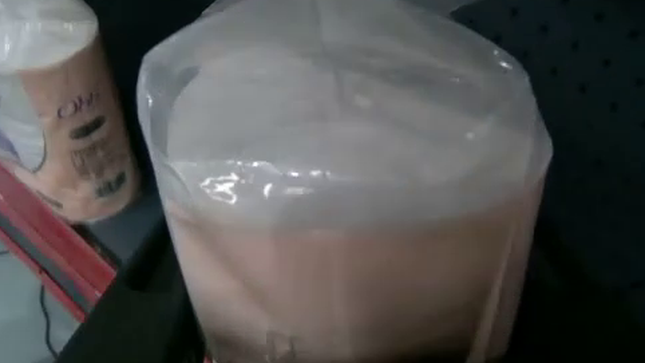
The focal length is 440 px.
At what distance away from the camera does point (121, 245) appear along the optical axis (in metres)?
0.366

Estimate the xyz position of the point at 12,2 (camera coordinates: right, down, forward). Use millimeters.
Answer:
(-177, -102, 244)

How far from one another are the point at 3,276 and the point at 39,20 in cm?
127.2

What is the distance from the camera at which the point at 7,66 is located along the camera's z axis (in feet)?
0.777

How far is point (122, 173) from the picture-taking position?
0.343 m

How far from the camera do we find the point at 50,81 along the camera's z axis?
237mm

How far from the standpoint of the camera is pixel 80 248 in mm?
374

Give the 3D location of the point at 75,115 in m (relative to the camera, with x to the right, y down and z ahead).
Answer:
(-0.152, -0.040, 0.264)

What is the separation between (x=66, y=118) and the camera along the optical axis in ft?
0.855

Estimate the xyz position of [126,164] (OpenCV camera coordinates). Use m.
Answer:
(-0.156, -0.013, 0.343)

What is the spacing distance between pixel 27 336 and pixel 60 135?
1.166 metres

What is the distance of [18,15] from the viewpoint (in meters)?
0.239

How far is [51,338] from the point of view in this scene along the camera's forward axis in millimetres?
1149

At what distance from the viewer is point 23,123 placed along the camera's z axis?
0.870 ft
